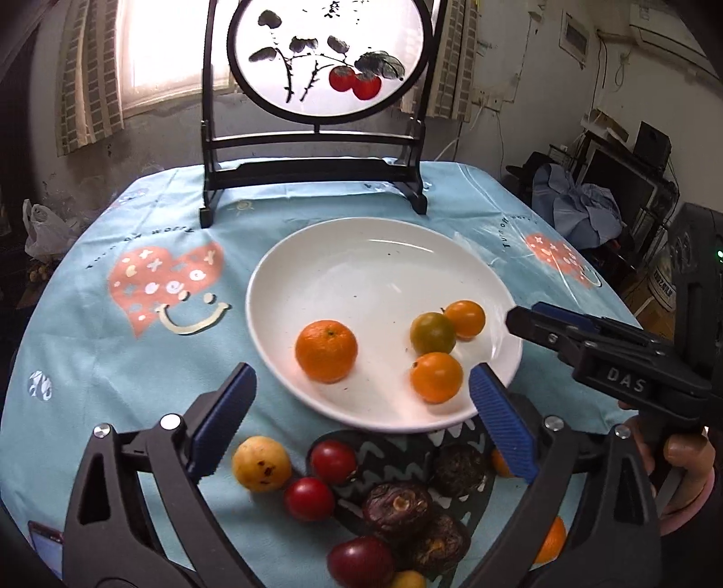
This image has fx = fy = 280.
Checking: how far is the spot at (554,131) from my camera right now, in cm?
107.1 centimetres
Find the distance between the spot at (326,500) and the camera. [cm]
12.8 centimetres
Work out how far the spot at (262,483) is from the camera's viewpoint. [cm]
12.8 centimetres
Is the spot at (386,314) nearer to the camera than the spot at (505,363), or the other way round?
the spot at (505,363)
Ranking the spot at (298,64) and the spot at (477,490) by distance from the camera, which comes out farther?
the spot at (298,64)
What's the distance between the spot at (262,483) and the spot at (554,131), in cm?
175.1 centimetres
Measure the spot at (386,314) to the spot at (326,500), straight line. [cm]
17.5 centimetres
